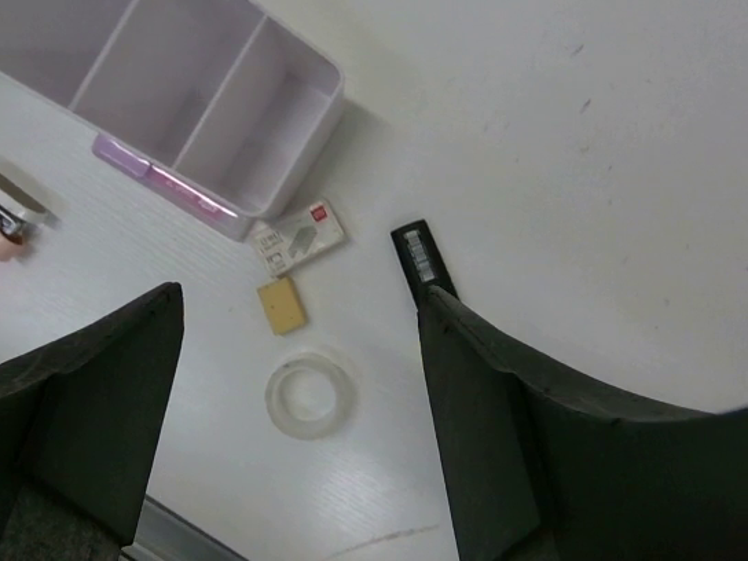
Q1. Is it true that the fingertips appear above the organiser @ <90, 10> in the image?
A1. no

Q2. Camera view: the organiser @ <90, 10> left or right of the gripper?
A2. left

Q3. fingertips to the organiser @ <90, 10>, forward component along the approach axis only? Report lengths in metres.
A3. 0.186

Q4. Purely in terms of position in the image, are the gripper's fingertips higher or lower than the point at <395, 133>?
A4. lower

